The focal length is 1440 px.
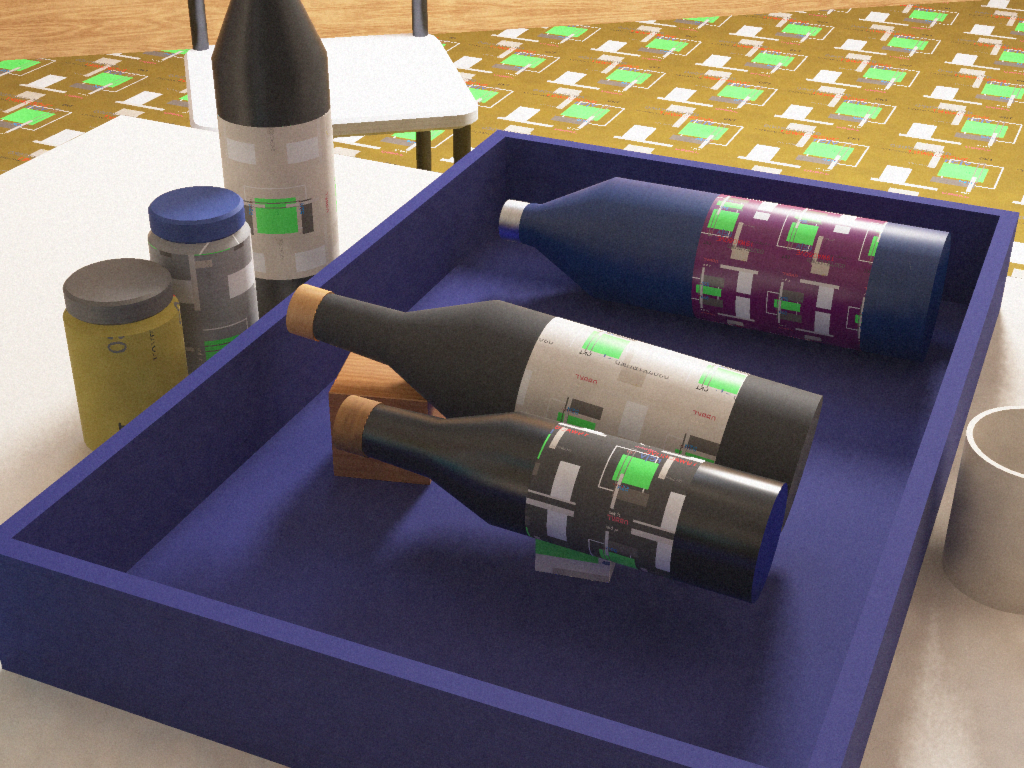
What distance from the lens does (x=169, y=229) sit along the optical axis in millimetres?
848

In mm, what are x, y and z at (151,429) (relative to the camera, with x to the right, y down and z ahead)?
(-191, 24, 762)

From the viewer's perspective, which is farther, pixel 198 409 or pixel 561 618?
pixel 198 409

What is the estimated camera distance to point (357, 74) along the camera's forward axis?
2.344 m

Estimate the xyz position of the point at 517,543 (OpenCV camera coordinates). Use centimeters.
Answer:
(0.3, 8.8, 79.2)

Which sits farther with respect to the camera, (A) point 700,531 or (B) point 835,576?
(B) point 835,576

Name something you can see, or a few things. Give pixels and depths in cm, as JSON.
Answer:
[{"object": "jar", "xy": [121, 342], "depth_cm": 81.8}]

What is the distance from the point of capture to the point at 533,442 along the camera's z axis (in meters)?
0.705

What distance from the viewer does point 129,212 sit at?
3.888ft

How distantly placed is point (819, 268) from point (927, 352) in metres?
0.108

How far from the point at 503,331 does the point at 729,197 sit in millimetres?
282

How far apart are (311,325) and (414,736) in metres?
0.291

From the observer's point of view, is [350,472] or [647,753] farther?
[350,472]

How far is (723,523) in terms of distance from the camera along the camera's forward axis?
668mm

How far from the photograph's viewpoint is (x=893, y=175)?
125.66 inches

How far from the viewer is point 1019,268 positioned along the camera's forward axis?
9.139ft

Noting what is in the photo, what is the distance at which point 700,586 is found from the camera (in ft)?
2.260

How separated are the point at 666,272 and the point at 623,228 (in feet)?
0.140
